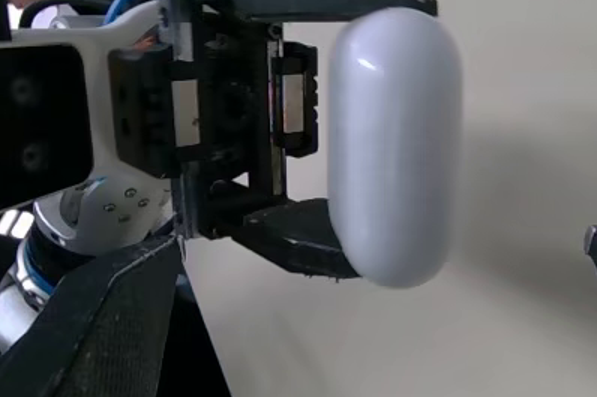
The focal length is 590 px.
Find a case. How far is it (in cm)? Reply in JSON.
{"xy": [396, 146], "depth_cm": 10.5}
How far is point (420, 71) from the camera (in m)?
0.10
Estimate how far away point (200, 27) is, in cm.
16.0
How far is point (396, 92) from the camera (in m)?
0.10
